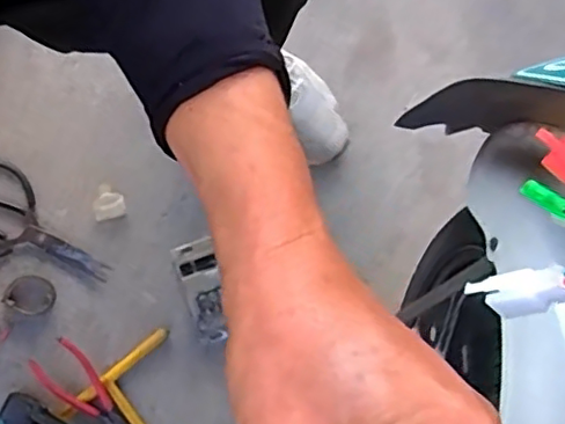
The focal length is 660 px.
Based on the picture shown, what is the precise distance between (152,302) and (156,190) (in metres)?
0.14

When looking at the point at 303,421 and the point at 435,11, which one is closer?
the point at 303,421

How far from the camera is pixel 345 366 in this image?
207 mm

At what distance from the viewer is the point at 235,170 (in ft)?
0.79

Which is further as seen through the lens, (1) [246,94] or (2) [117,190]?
(2) [117,190]

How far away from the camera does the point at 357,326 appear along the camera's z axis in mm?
216

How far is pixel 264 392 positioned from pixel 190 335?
0.60 metres

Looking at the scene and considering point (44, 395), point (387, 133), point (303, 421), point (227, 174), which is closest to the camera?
point (303, 421)

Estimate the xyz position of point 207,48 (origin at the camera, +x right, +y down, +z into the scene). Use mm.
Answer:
(-29, -64, 251)

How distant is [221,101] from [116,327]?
1.920ft

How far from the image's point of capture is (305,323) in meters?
0.21

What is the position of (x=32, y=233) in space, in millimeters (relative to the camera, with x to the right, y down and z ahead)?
(-298, 26, 766)

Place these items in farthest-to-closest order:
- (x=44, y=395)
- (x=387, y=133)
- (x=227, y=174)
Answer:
(x=387, y=133), (x=44, y=395), (x=227, y=174)

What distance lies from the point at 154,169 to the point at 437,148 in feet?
1.17

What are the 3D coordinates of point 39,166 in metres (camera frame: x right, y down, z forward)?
(-0.300, -0.056, 0.790)

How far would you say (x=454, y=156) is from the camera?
83.4 centimetres

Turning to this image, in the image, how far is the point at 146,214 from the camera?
0.80 m

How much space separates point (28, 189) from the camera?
0.78 meters

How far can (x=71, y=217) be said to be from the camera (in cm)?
78.5

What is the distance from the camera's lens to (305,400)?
0.21 metres

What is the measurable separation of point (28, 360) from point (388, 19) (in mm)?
616

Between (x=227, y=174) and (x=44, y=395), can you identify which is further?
(x=44, y=395)

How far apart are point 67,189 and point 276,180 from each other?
611 mm
